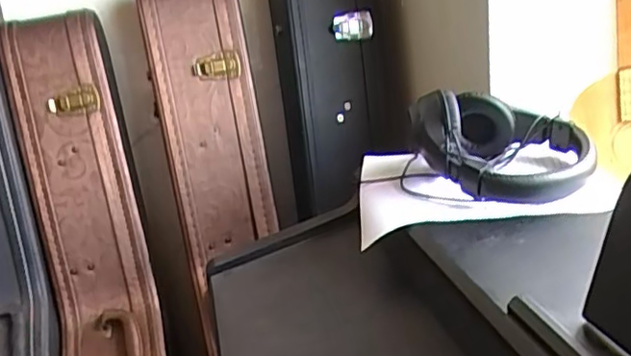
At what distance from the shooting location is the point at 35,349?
36.12 inches

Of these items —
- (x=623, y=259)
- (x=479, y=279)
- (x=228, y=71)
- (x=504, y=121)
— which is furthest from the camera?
(x=228, y=71)

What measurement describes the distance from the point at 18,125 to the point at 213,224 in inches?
13.77

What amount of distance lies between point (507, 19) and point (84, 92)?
2.164ft

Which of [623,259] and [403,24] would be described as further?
[403,24]

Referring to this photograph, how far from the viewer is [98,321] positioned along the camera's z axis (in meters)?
1.000

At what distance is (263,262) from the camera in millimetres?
732

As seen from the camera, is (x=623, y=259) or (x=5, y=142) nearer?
(x=623, y=259)

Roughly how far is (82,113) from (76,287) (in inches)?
11.17

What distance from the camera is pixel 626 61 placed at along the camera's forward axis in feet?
2.473

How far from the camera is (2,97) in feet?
3.228

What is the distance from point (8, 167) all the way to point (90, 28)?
276 millimetres

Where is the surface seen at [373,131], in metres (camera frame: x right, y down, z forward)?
(0.119, -0.095, 1.265)

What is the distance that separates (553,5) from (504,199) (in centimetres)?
35.3

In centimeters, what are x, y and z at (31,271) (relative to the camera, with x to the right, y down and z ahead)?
(-45.2, 14.9, 98.1)

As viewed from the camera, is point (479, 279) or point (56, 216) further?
point (56, 216)

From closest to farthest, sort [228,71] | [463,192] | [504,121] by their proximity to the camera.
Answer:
[463,192] < [504,121] < [228,71]

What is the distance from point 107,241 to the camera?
1.023 m

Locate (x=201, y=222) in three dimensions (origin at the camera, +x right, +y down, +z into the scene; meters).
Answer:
(-0.196, 0.077, 1.063)

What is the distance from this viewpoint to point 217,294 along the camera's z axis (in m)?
0.682

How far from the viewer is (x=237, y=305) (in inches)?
25.86

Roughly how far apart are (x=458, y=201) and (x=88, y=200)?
2.099 feet

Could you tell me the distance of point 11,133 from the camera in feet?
3.223
